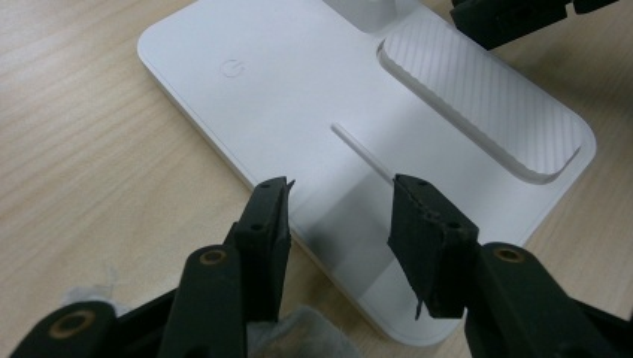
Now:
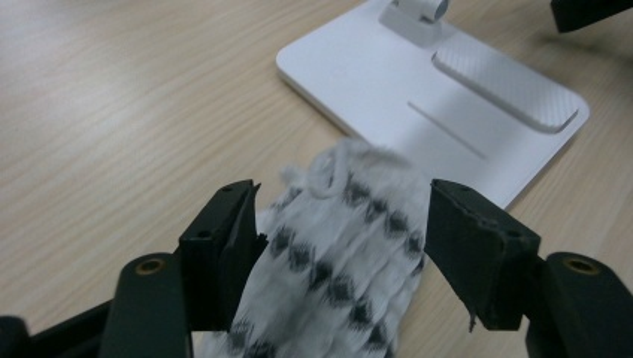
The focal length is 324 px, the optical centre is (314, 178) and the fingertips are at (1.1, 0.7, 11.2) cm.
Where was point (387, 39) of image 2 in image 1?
[313, 14]
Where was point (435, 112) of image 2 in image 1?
[372, 144]
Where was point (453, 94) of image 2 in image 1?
[404, 113]
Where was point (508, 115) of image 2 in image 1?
[483, 151]
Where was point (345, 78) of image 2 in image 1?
[238, 80]
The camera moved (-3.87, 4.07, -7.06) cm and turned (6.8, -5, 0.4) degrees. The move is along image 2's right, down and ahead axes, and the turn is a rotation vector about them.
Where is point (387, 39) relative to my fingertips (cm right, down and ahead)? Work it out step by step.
Same point in image 1: (313, 14)
Lens distortion: small
Corrected for the turn = (313, 14) rotated by (-6.8, 5, -0.4) degrees = (340, 59)
Shift in x = 340 - 387 = -47 px
Pixels from centre = 340 - 314 = 26 px
Depth = (focal length × move right - pixels from centre × move ahead) / shift = (324 × (-3.87) - 26 × (-7.06)) / (-47) = (-1253.88 - (-183.56)) / (-47) = -1070.32 / (-47) = 22.8 cm
Right of the camera = (x - centre x) × depth / focal length = (387 - 314) × 22.8 / 324 = 5.1 cm
Down from the camera = (y - centre y) × depth / focal length = (39 - 178) × 22.8 / 324 = -9.8 cm
From the fingertips = (right, down, depth) - fingertips = (5.1, -9.8, 22.8) - (1.1, 0.7, 11.2) = (4.0, -10.5, 11.6) cm
If I closed now, would that point be between the fingertips? no
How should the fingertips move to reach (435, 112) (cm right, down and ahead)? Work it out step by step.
Same point in image 1: (372, 144)
Lens distortion: small
Corrected for the turn = (372, 144) rotated by (-6.8, 5, -0.4) degrees = (401, 182)
Shift in y = 182 - 112 = 70 px
Pixels from centre = 182 - 178 = 4 px
Depth = (focal length × move down - pixels from centre × move ahead) / shift = (324 × 4.07 - 4 × (-7.06)) / 70 = (1318.68 - (-28.24)) / 70 = 1346.92 / 70 = 19.2 cm
Right of the camera = (x - centre x) × depth / focal length = (435 - 314) × 19.2 / 324 = 7.2 cm
Down from the camera = (y - centre y) × depth / focal length = (112 - 178) × 19.2 / 324 = -3.9 cm
From the fingertips = (right, down, depth) - fingertips = (7.2, -3.9, 19.2) - (1.1, 0.7, 11.2) = (6.1, -4.6, 8.0) cm
If I closed now, would that point be between the fingertips? no
